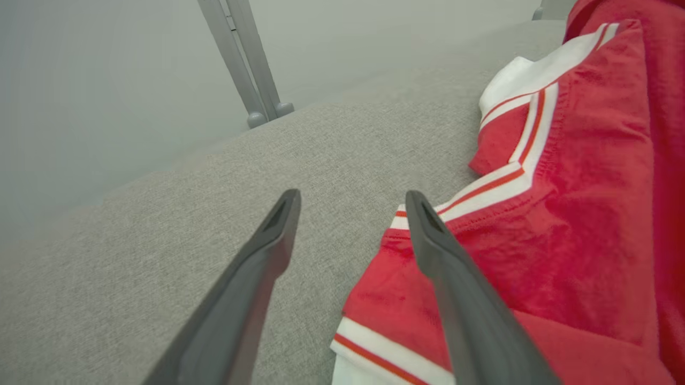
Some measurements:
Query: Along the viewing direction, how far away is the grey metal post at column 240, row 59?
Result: 48.9 centimetres
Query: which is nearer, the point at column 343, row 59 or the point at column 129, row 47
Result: the point at column 129, row 47
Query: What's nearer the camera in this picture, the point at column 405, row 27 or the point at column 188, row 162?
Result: the point at column 188, row 162
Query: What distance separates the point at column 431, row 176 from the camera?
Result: 19.7 centimetres
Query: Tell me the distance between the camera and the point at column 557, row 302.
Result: 11.8 centimetres
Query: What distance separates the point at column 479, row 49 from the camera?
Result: 37.1 centimetres
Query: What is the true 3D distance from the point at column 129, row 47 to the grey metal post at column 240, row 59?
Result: 17.2 centimetres
